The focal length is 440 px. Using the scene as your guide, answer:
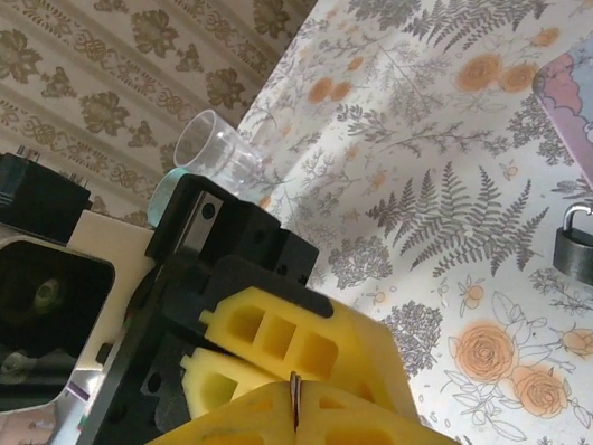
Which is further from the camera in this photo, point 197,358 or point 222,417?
point 197,358

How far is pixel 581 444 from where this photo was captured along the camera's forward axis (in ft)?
0.79

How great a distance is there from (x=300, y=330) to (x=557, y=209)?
0.26 m

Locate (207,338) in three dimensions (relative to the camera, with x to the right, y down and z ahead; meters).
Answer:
(-0.026, 0.034, 0.126)

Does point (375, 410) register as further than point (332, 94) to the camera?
No

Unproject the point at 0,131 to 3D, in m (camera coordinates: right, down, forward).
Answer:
(-0.406, -0.125, 0.591)

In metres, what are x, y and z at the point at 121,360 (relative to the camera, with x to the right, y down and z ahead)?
(-0.057, 0.045, 0.138)

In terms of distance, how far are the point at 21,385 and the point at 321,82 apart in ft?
1.73

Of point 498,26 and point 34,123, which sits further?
point 34,123

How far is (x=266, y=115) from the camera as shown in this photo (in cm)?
63.7

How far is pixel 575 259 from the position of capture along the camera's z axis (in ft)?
0.86

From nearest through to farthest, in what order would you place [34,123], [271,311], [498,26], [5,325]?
[5,325]
[271,311]
[498,26]
[34,123]

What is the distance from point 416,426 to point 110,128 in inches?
27.15

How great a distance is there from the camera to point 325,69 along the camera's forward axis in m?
0.58

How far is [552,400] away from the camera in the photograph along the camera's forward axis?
0.844ft

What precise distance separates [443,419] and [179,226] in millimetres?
238

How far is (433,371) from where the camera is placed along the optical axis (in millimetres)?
313

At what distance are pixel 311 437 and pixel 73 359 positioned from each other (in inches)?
3.42

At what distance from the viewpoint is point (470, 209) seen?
1.150 feet

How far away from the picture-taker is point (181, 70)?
690 mm

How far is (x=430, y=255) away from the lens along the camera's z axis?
0.36 meters

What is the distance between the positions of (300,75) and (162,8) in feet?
0.76

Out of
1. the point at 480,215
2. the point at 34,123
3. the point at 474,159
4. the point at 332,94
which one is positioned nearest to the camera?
the point at 480,215
